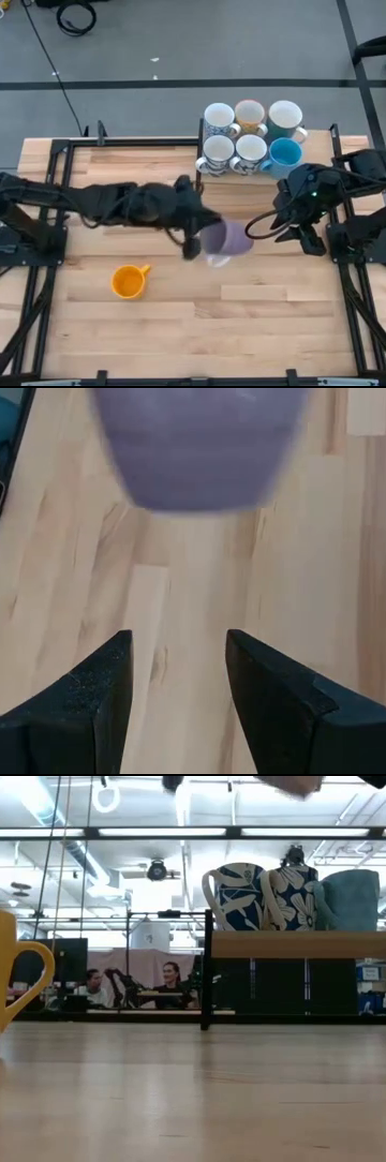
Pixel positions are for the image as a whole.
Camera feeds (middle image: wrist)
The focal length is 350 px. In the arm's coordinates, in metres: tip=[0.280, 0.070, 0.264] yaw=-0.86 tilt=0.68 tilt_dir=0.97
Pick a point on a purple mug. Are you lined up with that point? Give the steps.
Purple mug: at (197, 441)
Spot straight below the gripper: (213, 674)
Offset right in the image ≈ 0.008 m, after correcting for the viewing angle (in raw pixels, the point is left of the landing spot)
Offset up in the image ≈ 0.066 m
Image right, in the arm's axes = (cos(yaw), sin(yaw)) = (cos(-0.86), sin(-0.86)) = (0.652, -0.758)
Image up, in the arm's axes = (-sin(yaw), cos(yaw)) = (0.758, 0.652)
Move = offset right · image right + offset up · image up = 0.008 · (0.652, -0.758) + 0.066 · (0.758, 0.652) = (0.055, 0.037) m
New position = tip + move = (0.280, 0.070) + (0.055, 0.037) = (0.335, 0.107) m
Distance to move = √(0.055² + 0.037²) = 0.066 m
Lined up (within 0.02 m)? 0.066 ≥ 0.02, so no
